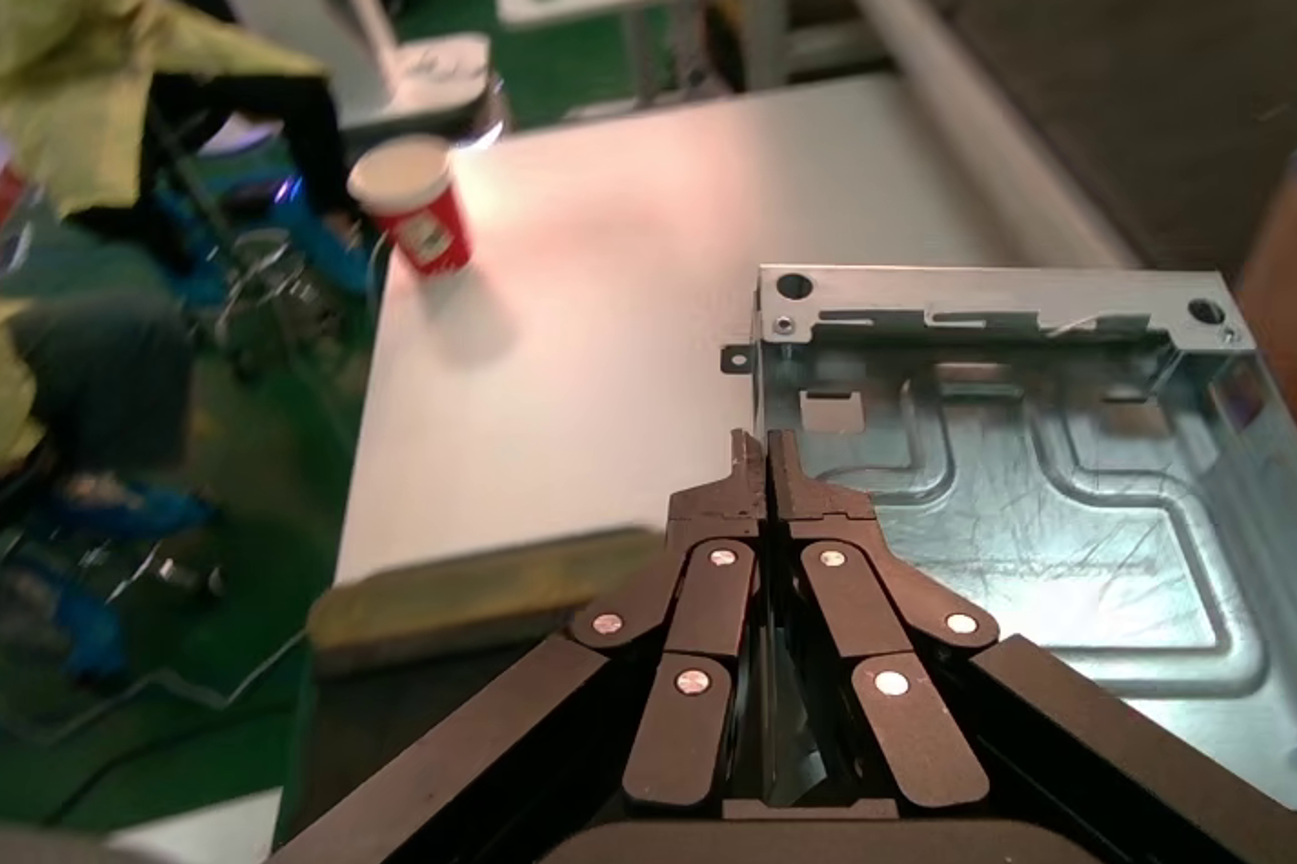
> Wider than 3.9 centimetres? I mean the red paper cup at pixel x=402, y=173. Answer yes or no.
yes
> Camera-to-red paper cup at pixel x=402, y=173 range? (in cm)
70.9 centimetres
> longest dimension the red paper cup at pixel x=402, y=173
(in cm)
12.4 centimetres
